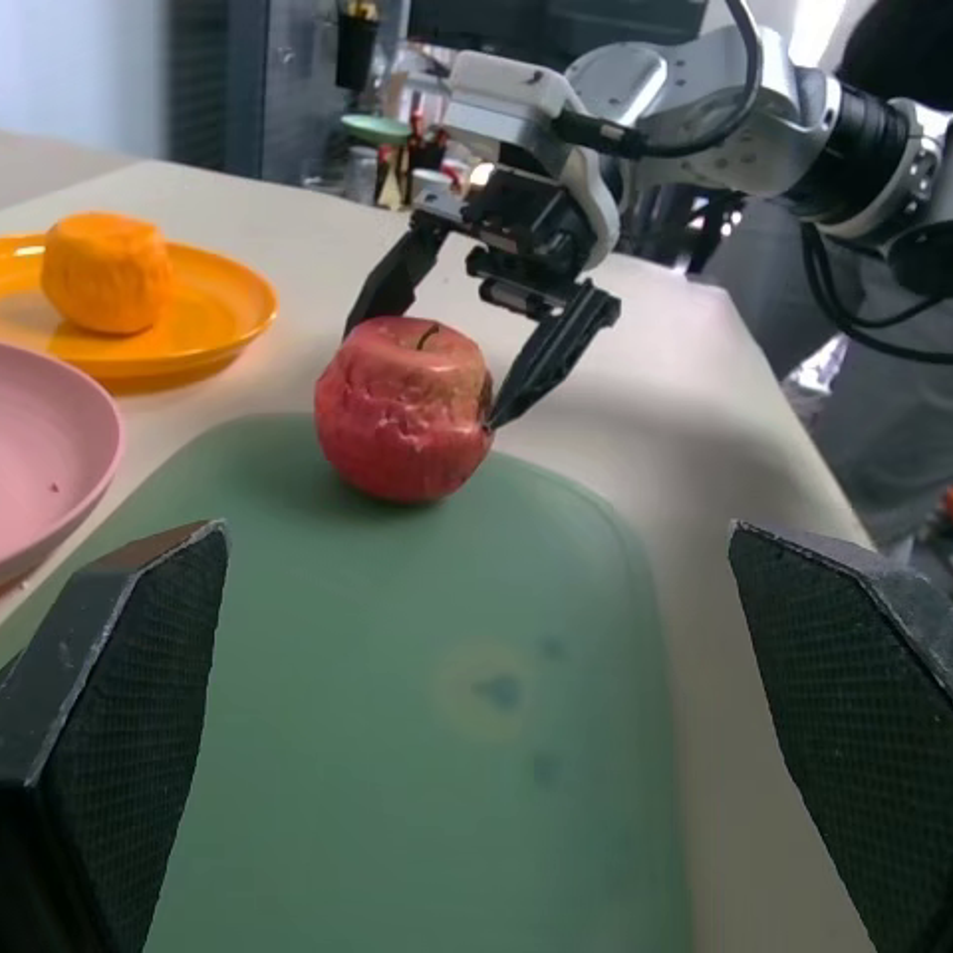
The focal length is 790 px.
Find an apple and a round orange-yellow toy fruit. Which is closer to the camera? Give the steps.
Apple: at (404, 388), depth ≈ 29.5 cm
Round orange-yellow toy fruit: at (104, 263), depth ≈ 39.2 cm
Comparison: 29.5 < 39.2
Answer: apple
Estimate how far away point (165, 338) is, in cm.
42.9
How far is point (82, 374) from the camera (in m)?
0.332
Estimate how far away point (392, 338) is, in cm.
30.8
